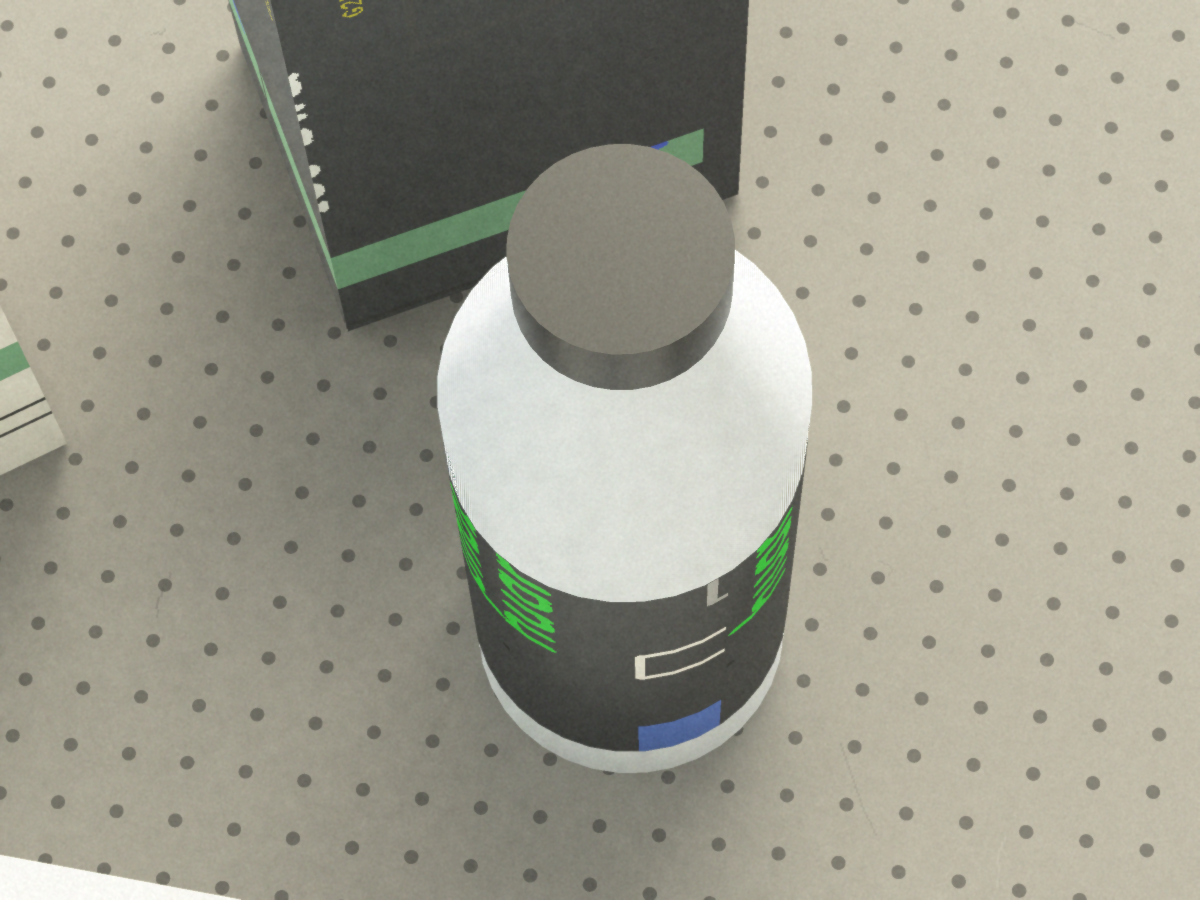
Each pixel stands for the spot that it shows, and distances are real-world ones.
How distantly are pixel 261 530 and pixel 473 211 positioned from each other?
70 mm

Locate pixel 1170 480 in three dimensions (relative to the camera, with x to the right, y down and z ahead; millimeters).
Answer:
(103, 6, 606)

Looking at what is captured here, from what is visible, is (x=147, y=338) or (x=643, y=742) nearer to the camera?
(x=643, y=742)

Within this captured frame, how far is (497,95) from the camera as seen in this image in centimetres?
55.1

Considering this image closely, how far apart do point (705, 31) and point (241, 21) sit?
0.093 meters

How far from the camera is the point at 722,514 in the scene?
18.73 inches

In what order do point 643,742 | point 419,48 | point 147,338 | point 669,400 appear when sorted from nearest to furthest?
point 669,400, point 419,48, point 643,742, point 147,338

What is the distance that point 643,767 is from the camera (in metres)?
0.586

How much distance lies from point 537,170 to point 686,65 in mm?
35

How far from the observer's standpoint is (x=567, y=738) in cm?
57.5

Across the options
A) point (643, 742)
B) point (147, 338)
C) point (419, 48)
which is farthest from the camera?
point (147, 338)

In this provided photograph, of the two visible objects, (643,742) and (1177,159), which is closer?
(643,742)

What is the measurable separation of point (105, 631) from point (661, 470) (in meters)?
0.169

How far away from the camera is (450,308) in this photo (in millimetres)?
620

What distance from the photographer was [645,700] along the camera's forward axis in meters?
0.545

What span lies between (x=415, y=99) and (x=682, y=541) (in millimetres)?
104

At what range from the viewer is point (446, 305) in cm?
62.0

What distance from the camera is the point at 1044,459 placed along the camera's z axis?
1.995 ft

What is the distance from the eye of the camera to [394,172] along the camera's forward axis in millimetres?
563

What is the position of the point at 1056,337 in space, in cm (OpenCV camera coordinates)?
(8.4, -2.1, 61.6)

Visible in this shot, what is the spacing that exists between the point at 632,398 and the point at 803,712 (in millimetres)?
153

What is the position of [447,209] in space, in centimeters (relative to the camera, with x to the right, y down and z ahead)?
(-2.7, -4.2, 58.5)
